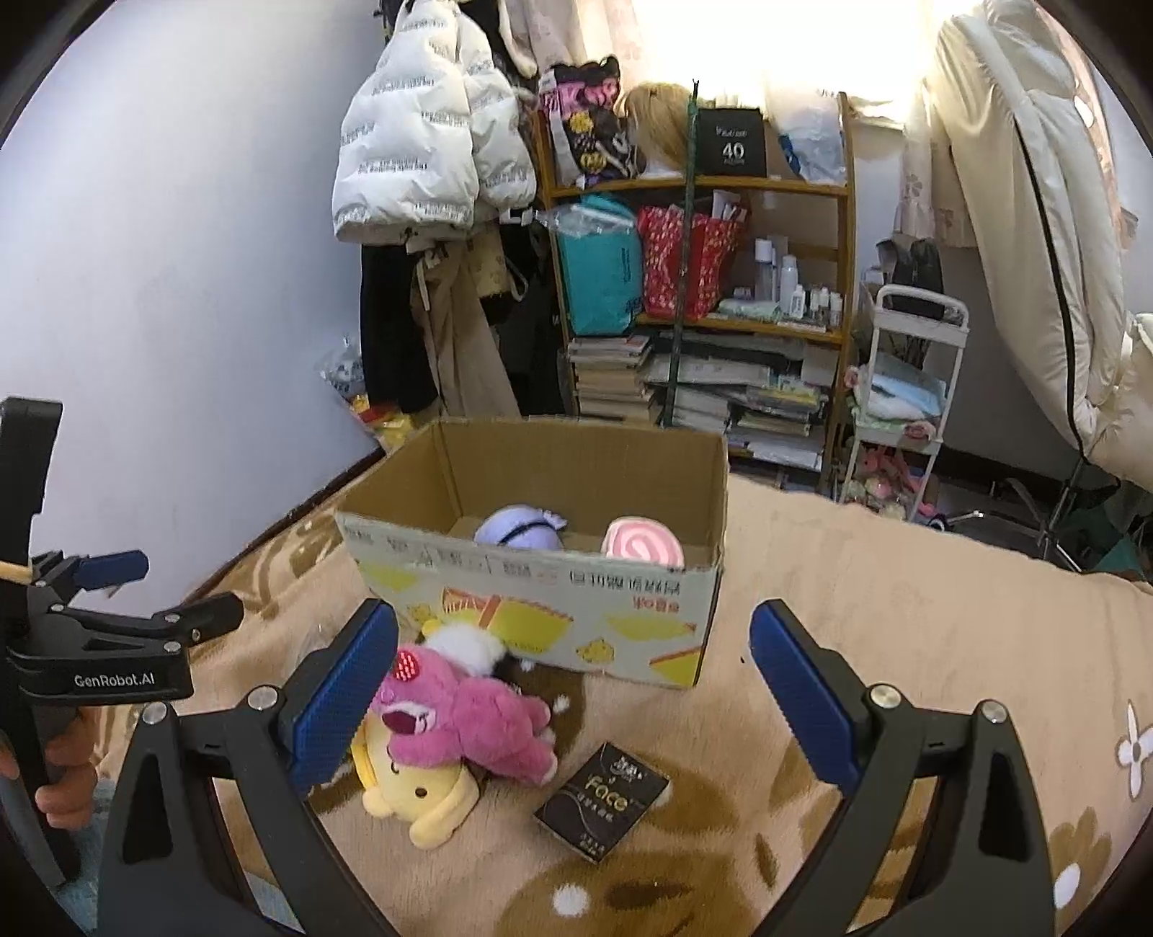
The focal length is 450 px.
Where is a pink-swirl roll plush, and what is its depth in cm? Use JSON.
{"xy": [634, 538], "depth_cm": 30.1}
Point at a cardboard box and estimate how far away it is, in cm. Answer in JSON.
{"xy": [578, 610], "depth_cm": 23.8}
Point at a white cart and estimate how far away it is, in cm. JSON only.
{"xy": [886, 320], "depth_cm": 60.1}
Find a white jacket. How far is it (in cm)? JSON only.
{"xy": [434, 154], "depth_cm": 64.3}
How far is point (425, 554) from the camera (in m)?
0.25
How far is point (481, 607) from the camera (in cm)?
26.6
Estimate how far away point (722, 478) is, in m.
0.27
